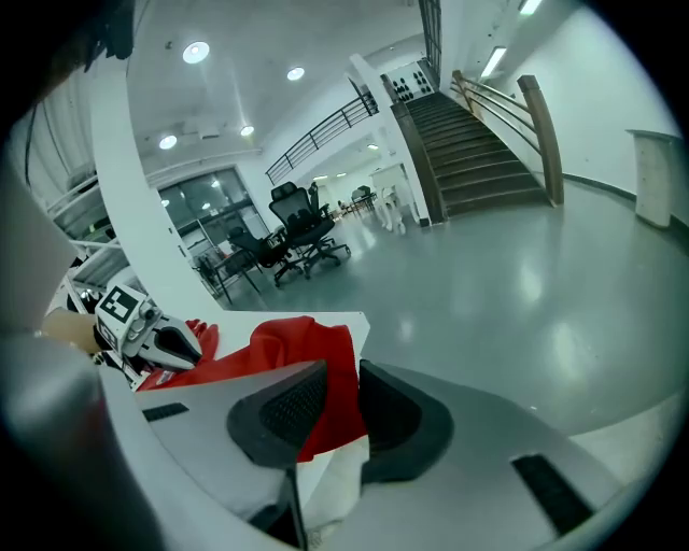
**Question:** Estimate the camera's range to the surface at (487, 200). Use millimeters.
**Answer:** 1278mm

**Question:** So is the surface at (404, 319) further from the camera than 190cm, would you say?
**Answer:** No

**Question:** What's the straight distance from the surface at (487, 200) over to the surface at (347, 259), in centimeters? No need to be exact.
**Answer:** 170cm

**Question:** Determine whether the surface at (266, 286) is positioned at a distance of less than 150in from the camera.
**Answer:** Yes

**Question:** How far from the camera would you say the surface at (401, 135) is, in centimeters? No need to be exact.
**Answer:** 121cm

